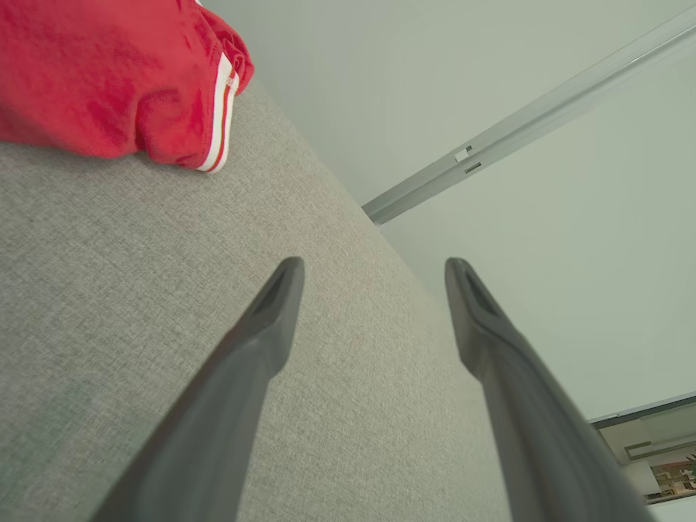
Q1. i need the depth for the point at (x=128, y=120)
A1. ~16.2 cm

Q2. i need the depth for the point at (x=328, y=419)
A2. ~22.3 cm

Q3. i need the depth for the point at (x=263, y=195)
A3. ~26.7 cm

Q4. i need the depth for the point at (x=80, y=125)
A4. ~14.9 cm

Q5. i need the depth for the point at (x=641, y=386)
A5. ~90.5 cm

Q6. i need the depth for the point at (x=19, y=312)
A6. ~12.8 cm

